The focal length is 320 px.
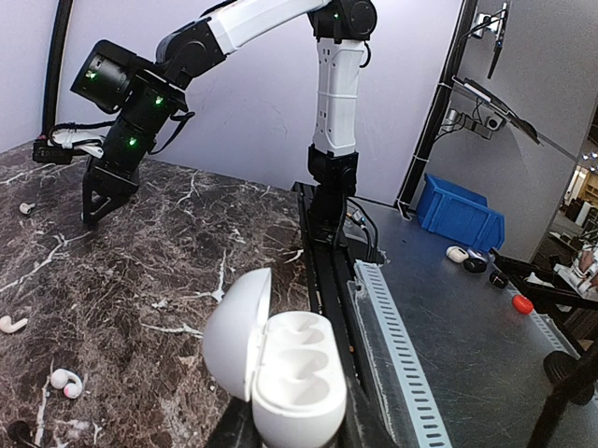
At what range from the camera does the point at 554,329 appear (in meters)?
0.459

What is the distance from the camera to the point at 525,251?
1165mm

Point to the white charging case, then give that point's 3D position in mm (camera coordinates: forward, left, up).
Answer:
(291, 374), at (78, 0, -39)

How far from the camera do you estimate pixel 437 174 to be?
98.4 cm

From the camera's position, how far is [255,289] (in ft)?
0.307

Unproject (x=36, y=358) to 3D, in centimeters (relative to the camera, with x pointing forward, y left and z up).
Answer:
(19.9, 21.9, -11.6)

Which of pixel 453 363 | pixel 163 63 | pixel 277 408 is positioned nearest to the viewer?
pixel 277 408

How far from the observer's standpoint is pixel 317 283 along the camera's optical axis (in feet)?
1.448

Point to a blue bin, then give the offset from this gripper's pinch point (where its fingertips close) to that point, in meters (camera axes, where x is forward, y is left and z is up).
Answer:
(458, 213), offset (0.617, -0.405, 0.082)

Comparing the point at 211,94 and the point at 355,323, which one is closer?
the point at 355,323

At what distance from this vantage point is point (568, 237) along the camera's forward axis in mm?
4088

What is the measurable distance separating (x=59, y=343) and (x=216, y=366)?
252 millimetres

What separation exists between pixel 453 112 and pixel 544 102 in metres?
0.563

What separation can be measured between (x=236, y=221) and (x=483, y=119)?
2.502 ft

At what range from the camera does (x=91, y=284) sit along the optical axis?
30.3cm

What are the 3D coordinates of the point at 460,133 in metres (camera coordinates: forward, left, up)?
(0.931, -0.559, 0.301)

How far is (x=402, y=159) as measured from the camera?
0.794 m

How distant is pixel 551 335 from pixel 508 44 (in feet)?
2.971

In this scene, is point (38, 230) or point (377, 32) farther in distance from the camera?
point (377, 32)
